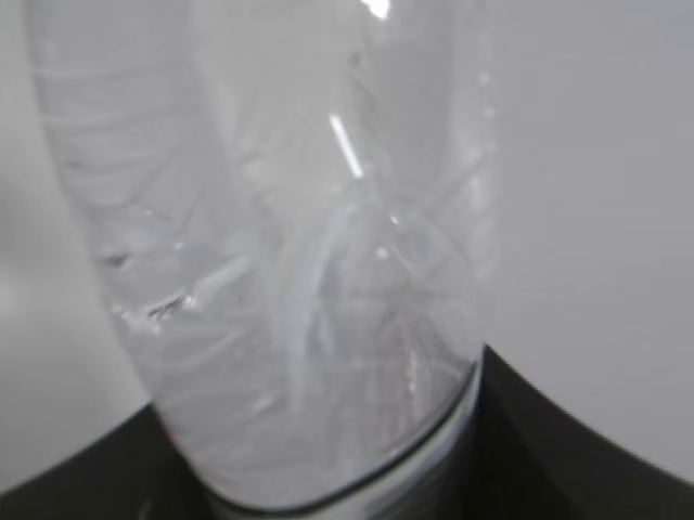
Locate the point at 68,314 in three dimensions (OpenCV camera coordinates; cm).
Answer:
(-11.4, 3.0, 21.7)

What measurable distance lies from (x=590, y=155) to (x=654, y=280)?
0.279 feet

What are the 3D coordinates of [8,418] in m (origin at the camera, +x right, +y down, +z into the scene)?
(-0.118, 0.062, 0.185)

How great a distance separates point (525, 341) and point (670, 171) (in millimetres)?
140

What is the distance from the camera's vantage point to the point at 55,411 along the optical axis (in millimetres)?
206

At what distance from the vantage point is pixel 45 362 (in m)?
0.203

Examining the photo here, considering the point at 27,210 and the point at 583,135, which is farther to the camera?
the point at 583,135

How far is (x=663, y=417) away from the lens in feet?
1.034

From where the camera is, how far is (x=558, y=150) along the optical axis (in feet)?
1.087

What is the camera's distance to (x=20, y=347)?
0.194m

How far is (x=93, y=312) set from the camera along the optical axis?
231 mm

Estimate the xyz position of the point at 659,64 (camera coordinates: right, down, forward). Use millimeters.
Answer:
(196, -111, 339)

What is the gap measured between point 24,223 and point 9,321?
36mm

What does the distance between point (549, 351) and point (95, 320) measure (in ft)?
0.815

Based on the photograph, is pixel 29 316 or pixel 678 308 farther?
pixel 678 308

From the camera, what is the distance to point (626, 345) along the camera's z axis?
1.061 feet

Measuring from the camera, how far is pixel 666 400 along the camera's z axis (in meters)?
0.317

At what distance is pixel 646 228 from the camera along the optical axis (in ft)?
1.076

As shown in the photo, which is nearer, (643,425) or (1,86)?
(1,86)

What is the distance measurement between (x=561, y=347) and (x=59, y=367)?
0.266 meters

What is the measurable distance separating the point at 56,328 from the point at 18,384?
0.026m
